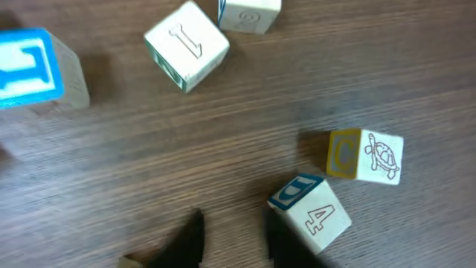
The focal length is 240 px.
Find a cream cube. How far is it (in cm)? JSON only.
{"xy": [247, 16], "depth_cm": 13.6}
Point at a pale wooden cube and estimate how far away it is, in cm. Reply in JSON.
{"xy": [305, 202], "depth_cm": 12.8}
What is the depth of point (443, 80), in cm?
19.1
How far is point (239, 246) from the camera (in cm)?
15.0
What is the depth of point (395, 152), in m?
0.141
